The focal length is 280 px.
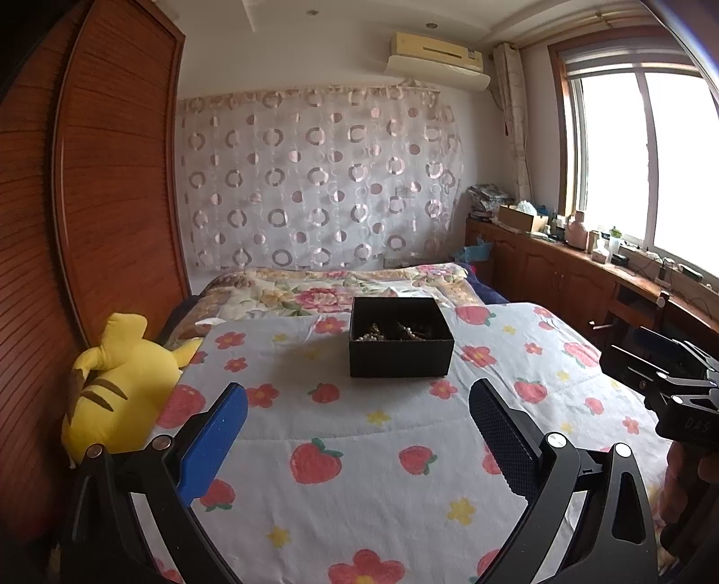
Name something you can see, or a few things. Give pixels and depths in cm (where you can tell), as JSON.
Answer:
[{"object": "open black box", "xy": [400, 357], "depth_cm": 32.7}, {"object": "strawberry-print quilt", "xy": [360, 449], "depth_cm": 24.2}, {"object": "floral blanket", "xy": [323, 292], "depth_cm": 128.6}, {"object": "yellow plush toy", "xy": [112, 387]}, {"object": "wooden wardrobe", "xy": [89, 202]}]

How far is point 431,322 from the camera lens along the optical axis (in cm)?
41.4

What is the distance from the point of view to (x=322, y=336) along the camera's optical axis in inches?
17.04

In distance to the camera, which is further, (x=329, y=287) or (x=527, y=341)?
(x=329, y=287)

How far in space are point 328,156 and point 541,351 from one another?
197.8 cm

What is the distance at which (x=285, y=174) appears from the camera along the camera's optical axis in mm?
1862

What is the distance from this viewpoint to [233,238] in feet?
6.511

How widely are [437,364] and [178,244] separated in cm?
127.3

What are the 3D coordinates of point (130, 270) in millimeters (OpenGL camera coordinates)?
(-796, 122, -713)

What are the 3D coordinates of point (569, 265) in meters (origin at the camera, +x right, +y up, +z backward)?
(1.178, 0.225, -1.215)

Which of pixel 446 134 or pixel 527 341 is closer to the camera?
pixel 527 341

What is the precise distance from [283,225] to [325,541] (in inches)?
83.04

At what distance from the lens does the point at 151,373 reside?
1.593 ft

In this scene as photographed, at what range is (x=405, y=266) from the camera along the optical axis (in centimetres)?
231.6

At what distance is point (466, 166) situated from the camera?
2041mm

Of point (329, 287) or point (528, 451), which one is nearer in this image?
point (528, 451)

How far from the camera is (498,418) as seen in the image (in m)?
0.083

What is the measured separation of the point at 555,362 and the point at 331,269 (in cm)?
200.4
